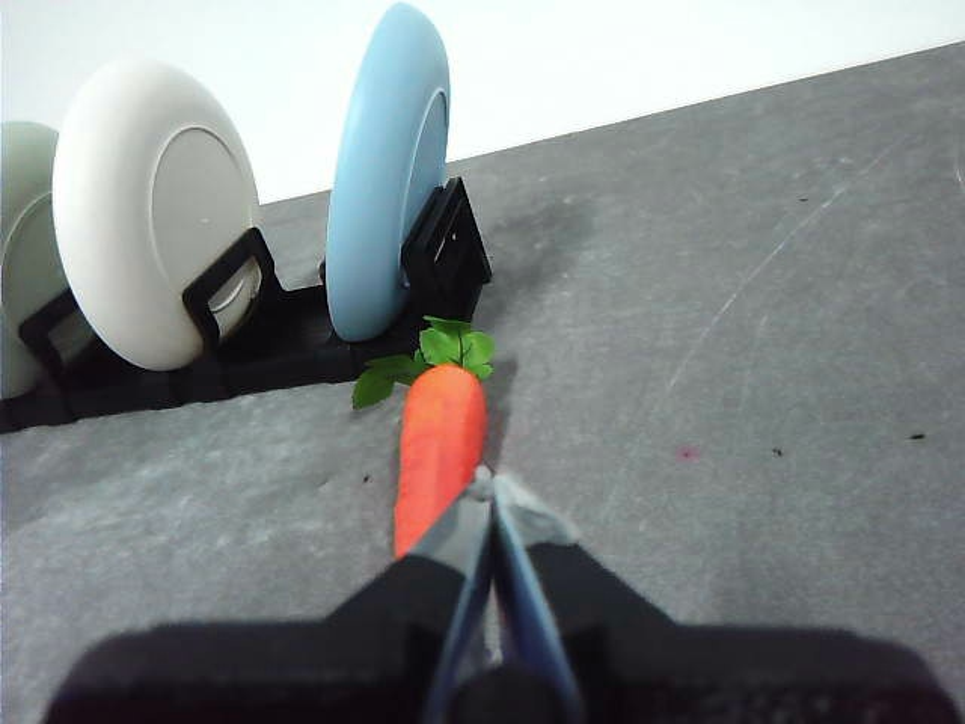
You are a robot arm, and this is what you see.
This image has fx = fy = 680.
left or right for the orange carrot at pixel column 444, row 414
Left.
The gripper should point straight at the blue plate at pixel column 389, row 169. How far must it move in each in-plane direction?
Left: 5.1 cm, up: 3.9 cm.
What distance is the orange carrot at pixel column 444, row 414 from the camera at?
31.3 cm.
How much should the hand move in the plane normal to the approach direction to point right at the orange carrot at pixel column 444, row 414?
Left: 2.3 cm, down: 6.4 cm.
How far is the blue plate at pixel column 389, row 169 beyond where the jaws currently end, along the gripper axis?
23.1 cm.
